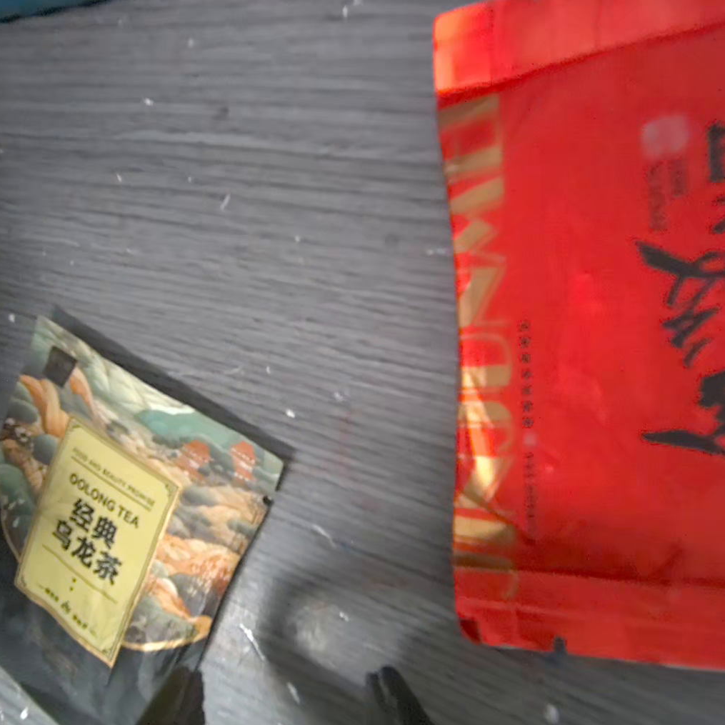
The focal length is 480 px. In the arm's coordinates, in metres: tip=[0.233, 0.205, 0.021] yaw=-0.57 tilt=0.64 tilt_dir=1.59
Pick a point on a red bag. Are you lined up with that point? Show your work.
Red bag: pixel (647, 520)
Where the gripper would land if lowered straight down: (315, 666)
Error right in the picture: about 0.059 m
Error up in the picture: about 0.034 m
Picture right, in the arm's axes = (cos(yaw), sin(yaw)) = (cos(-0.57), sin(-0.57)) = (0.842, -0.540)
Picture up, in the arm's axes = (-sin(yaw), cos(yaw)) = (0.540, 0.842)
Move = error right * picture right + error up * picture up = 0.059 * (0.842, -0.540) + 0.034 * (0.540, 0.842) = (0.068, -0.003) m
Goal = tip + move = (0.233, 0.205) + (0.068, -0.003) = (0.301, 0.202) m
Length of the move = sqrt(0.068^2 + (-0.003)^2) = 0.068 m
Lined up (within 0.02 m)? 0.068 >= 0.02, so no
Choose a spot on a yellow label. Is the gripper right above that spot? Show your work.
Yellow label: pixel (104, 508)
Where the gripper would land if lowered straight down: (315, 666)
Error right in the picture: about -0.056 m
Error up in the picture: about 0.030 m
Picture right, in the arm's axes = (cos(yaw), sin(yaw)) = (cos(-0.57), sin(-0.57)) = (0.842, -0.540)
Picture up, in the arm's axes = (-sin(yaw), cos(yaw)) = (0.540, 0.842)
Move = error right * picture right + error up * picture up = -0.056 * (0.842, -0.540) + 0.030 * (0.540, 0.842) = (-0.031, 0.056) m
Goal = tip + move = (0.233, 0.205) + (-0.031, 0.056) = (0.202, 0.261) m
Length of the move = sqrt((-0.031)^2 + 0.056^2) = 0.064 m
Lined up (within 0.02 m)? 0.064 >= 0.02, so no
